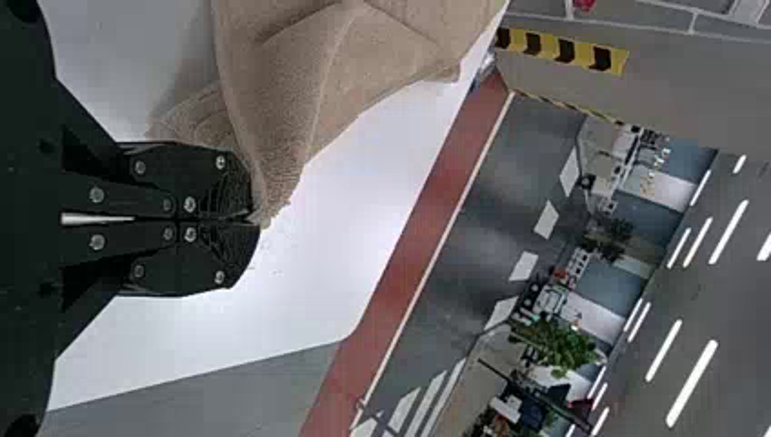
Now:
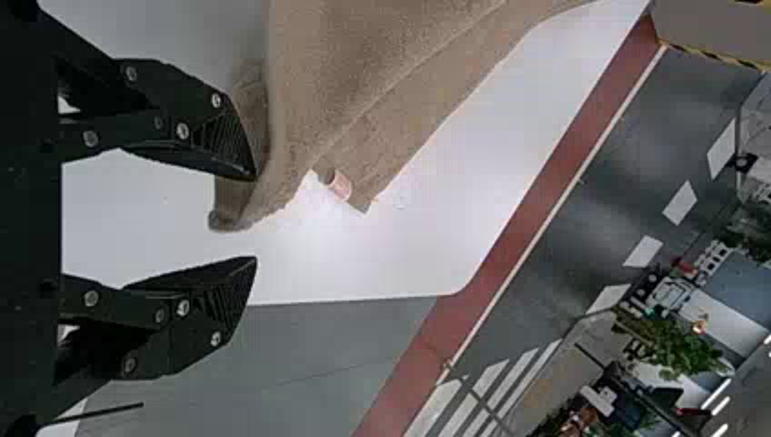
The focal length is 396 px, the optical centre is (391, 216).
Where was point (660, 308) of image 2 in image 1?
[545, 314]
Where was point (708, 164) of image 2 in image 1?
[562, 185]
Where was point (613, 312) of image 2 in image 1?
[507, 324]
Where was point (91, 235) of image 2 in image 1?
out of view
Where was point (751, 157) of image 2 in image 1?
[591, 177]
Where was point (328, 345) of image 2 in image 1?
[229, 409]
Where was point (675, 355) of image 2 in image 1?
[561, 354]
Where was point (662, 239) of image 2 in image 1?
[537, 252]
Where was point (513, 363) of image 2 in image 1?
[425, 390]
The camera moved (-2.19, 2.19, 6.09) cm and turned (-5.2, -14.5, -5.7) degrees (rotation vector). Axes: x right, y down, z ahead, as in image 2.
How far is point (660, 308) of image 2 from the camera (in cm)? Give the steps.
Same point in image 1: (545, 314)
Lens distortion: small
Without the rotation = (545, 314) rotated by (5.2, 14.5, 5.7) degrees = (660, 309)
Disparity in y = 309 - 308 = 1 px, too small to triangulate
Depth ≈ 811.1 cm
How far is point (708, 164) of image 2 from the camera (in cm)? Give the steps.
Same point in image 1: (562, 185)
Lens distortion: small
Without the rotation = (562, 185) rotated by (5.2, 14.5, 5.7) degrees = (706, 166)
Disparity in x = 706 - 708 = -2 px, too small to triangulate
Depth ≈ 596.7 cm
